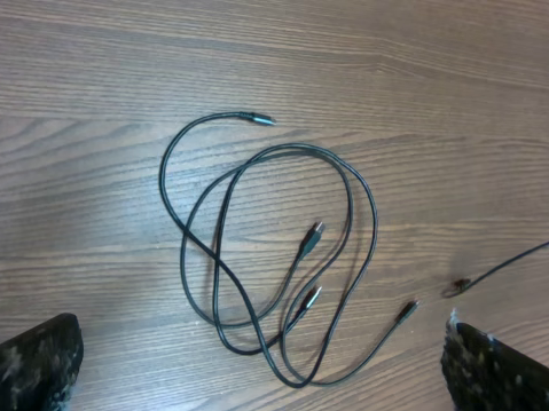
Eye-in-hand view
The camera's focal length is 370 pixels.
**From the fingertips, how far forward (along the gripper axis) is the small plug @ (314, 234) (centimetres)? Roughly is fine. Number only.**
30

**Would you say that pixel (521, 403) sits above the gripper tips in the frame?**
no

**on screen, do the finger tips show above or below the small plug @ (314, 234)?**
below

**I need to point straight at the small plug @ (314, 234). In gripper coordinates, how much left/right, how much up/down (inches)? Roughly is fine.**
right 2, down 6

